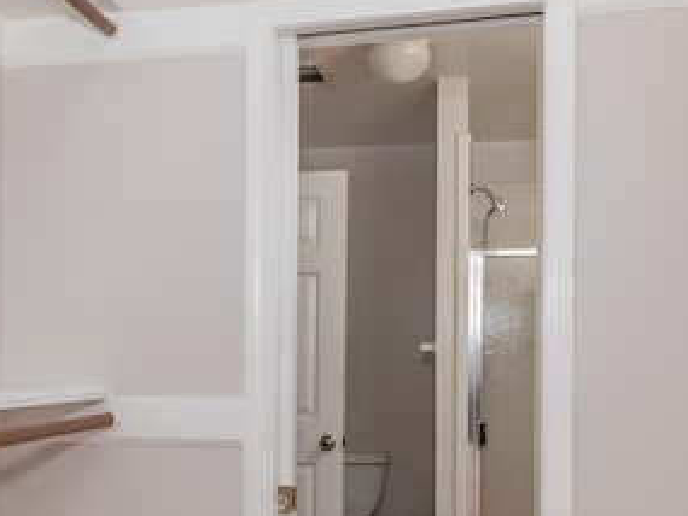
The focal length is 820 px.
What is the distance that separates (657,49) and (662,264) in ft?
1.46

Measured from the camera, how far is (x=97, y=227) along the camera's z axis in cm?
198

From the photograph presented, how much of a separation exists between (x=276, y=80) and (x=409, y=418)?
2.94m

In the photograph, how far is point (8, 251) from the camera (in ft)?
6.53

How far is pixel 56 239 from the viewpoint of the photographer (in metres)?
1.98

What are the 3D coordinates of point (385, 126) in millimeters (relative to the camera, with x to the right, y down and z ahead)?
(195, -666, 4397)

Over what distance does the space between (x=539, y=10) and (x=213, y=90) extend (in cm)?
74

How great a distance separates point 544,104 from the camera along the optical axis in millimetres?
1860

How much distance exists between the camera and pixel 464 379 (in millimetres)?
3410

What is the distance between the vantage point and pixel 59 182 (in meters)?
2.00

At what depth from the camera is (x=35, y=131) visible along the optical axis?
79.7 inches

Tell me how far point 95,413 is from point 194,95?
2.61ft

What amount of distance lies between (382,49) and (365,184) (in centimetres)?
158

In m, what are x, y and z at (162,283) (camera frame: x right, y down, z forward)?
(-0.44, 0.06, 1.94)

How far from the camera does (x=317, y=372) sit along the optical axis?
341cm

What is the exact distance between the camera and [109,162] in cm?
199

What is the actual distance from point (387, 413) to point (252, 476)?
2.79 m

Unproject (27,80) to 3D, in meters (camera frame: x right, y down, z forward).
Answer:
(-0.79, -0.44, 2.04)
